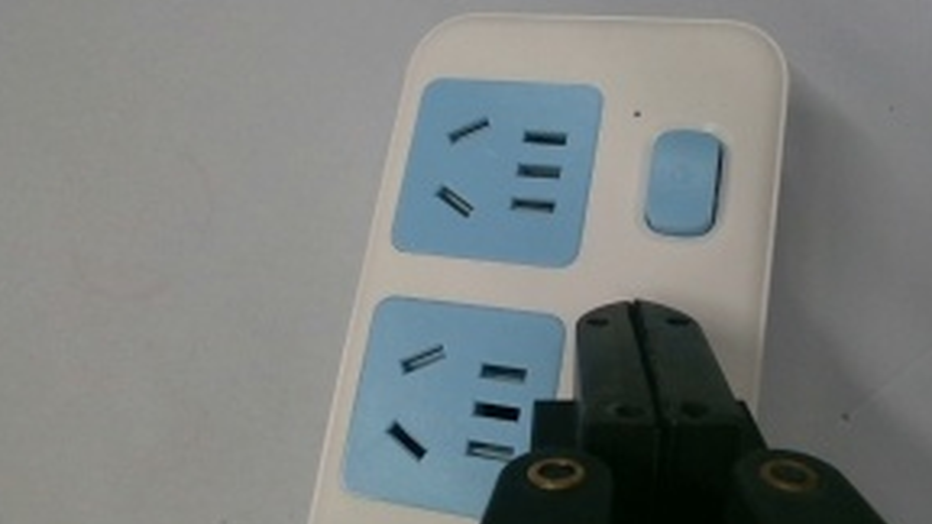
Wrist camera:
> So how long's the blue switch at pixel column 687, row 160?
1.8 cm
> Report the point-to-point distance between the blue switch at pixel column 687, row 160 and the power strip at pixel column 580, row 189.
1.8 cm
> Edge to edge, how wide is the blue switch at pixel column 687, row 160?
1.1 cm
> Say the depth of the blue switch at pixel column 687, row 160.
11.7 cm
